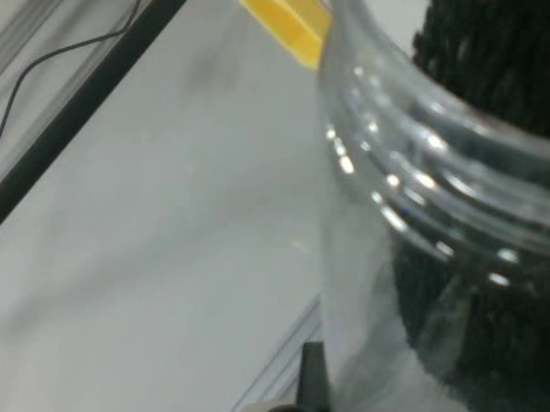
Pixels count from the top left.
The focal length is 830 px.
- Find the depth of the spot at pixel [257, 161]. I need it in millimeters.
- Roughly 1412 millimeters.
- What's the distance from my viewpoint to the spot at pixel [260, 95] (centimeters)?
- Depth: 155.2 centimeters.
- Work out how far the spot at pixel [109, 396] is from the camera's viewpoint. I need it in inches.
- 50.2 inches from the camera.
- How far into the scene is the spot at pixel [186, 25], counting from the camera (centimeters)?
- The camera is 204.0 centimeters from the spot at pixel [186, 25].
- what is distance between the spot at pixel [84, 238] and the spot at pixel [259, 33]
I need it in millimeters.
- About 548 millimeters, straight-line.
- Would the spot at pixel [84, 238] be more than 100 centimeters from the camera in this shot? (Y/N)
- Y
